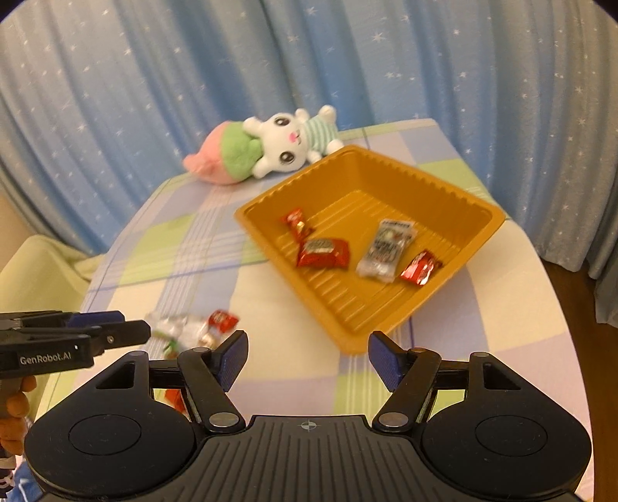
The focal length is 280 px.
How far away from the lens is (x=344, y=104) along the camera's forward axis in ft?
2.304

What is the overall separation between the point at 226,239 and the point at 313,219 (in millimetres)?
153

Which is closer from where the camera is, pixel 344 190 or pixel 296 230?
pixel 296 230

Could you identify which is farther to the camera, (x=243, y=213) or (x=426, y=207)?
(x=243, y=213)

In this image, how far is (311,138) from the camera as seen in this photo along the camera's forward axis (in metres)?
0.529

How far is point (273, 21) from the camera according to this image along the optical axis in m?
0.494

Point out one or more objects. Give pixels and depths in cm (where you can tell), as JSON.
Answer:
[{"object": "red wrapped sweet", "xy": [420, 267], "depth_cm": 29.7}, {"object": "clear packet", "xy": [387, 246]}, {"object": "blue curtain", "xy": [193, 77], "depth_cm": 62.5}, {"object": "orange tray", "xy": [455, 200], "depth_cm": 28.9}, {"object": "red packet", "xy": [323, 252], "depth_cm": 33.6}, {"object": "small red candy", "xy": [296, 221], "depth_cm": 39.9}]

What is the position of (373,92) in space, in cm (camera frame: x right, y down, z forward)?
(16.4, -44.0, 61.9)

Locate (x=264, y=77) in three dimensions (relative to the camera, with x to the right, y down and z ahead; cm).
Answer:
(-10.5, -45.4, 57.9)

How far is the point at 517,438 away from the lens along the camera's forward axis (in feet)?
0.137

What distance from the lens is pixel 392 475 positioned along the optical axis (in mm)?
40

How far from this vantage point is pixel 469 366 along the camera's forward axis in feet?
0.253

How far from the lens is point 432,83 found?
0.595 meters

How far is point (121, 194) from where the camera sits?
91.0 centimetres

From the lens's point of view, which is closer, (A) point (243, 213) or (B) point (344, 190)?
(A) point (243, 213)

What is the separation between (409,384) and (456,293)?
0.803 ft

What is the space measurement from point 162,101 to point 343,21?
0.549 m

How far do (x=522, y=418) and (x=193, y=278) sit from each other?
44.8 cm
